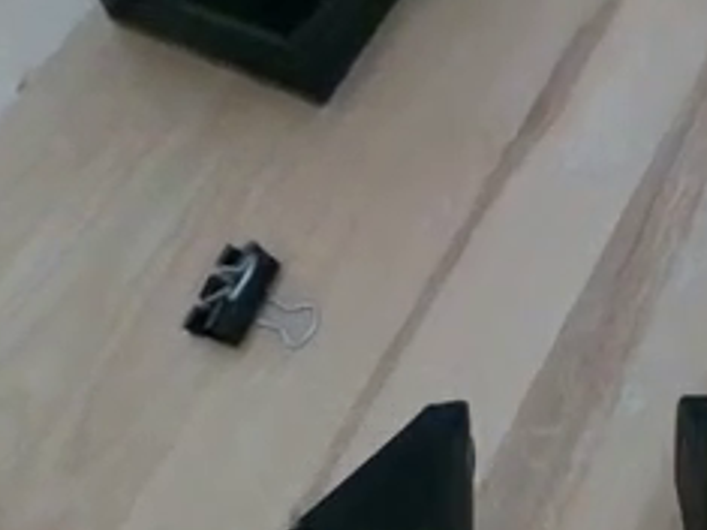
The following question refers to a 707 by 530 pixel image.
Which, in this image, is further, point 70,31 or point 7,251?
point 70,31

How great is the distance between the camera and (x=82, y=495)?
1.047 ft

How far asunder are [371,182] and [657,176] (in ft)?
0.326

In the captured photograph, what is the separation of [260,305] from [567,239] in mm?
104

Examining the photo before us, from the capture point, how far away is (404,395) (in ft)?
1.012

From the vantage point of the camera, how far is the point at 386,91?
0.363 m

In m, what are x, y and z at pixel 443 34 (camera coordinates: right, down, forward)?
(0.035, -0.087, 0.368)

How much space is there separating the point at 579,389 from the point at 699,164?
3.56 inches

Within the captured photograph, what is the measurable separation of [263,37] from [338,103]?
39 millimetres

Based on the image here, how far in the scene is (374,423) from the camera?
12.08 inches

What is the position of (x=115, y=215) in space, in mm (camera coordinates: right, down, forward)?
(-84, -18, 364)

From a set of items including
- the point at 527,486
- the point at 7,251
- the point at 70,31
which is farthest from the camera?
the point at 70,31

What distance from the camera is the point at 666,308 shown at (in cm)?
30.0

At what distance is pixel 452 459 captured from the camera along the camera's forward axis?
0.088 m

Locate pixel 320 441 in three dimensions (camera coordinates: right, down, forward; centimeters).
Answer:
(-0.9, 5.5, 30.8)

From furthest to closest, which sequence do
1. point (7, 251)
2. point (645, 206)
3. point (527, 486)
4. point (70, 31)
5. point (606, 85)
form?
point (70, 31)
point (7, 251)
point (606, 85)
point (645, 206)
point (527, 486)

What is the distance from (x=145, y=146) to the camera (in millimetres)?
376

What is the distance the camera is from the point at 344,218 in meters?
0.343

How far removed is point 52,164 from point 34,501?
0.128 meters

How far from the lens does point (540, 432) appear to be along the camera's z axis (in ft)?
0.961

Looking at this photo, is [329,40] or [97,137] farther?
[97,137]

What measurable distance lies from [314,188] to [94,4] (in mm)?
136

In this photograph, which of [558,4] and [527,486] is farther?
[558,4]
